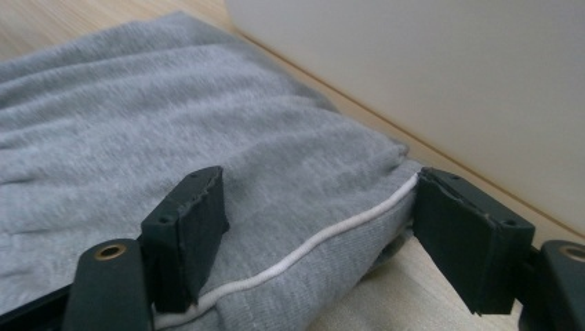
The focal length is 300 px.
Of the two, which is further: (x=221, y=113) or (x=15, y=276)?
(x=221, y=113)

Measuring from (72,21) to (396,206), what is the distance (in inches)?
10.77

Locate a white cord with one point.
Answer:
(320, 235)

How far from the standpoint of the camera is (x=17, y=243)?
0.365 feet

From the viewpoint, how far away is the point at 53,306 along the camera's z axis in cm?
6.0

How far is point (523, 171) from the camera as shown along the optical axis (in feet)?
0.371

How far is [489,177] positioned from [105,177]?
0.164 meters

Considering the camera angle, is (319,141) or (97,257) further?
(319,141)

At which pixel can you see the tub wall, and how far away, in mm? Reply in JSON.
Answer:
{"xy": [428, 76], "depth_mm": 114}

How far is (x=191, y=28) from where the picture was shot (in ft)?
0.623

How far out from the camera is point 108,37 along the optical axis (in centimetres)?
17.8

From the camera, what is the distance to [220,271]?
9.0 centimetres

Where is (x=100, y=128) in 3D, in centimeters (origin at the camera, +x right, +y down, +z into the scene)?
(-9.8, -1.9, 15.2)

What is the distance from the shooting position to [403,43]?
111 millimetres

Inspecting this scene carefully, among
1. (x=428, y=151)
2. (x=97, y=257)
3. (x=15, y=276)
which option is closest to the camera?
(x=97, y=257)

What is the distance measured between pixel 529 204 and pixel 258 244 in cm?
11.4

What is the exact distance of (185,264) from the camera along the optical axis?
0.228ft

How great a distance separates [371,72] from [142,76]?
12.6 centimetres

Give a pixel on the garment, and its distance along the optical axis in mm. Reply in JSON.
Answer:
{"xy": [173, 124], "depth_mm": 148}

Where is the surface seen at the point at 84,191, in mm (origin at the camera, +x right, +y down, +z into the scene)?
(-84, 10, 121)
